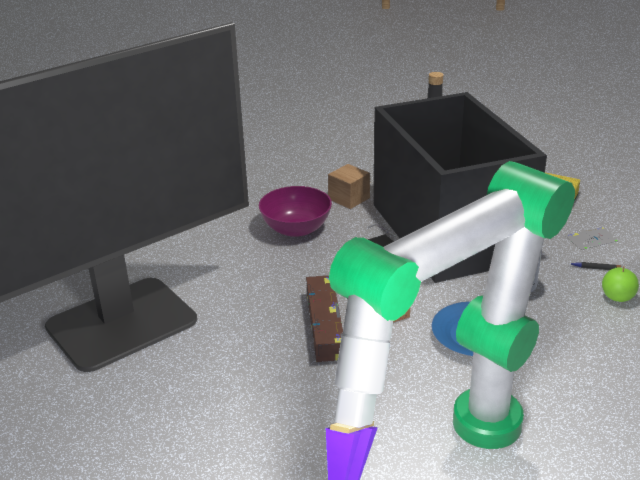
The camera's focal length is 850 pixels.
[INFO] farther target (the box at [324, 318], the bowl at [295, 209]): The bowl.
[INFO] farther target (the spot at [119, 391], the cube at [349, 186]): The cube at [349, 186].
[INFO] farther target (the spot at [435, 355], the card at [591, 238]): The card at [591, 238].
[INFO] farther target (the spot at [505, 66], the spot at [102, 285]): The spot at [505, 66].
